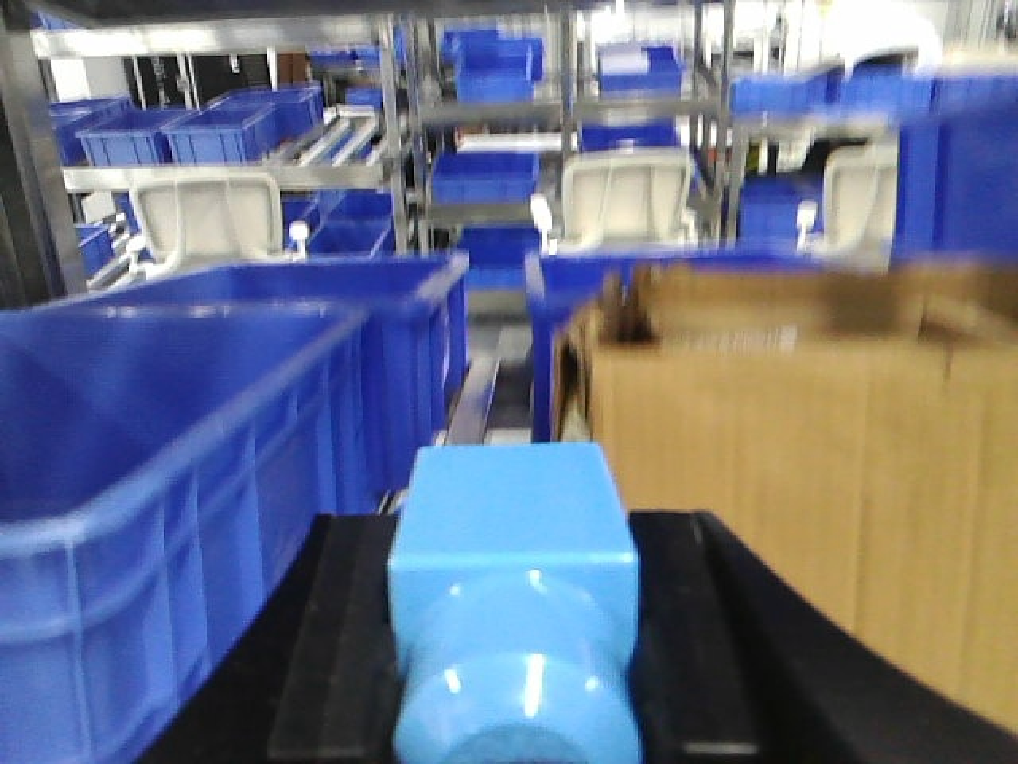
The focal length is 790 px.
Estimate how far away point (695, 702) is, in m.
0.079
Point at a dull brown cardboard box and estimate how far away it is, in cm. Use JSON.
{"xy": [835, 413], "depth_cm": 30.5}
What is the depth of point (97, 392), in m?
0.624
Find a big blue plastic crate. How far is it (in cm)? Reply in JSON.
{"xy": [164, 486], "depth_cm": 26.2}
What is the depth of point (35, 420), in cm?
62.7
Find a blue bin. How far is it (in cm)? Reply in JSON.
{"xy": [129, 136], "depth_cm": 265.9}
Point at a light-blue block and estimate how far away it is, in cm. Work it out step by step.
Pixel: (514, 565)
Edges: (390, 605), (637, 603)
Apparent size = sqrt((637 - 390)**2 + (605 - 603)**2) = 247 px
Real size ~ 2.8 cm
Depth = focal length * real size / apparent size = 790 * 2.8 / 247 = 9.0 cm
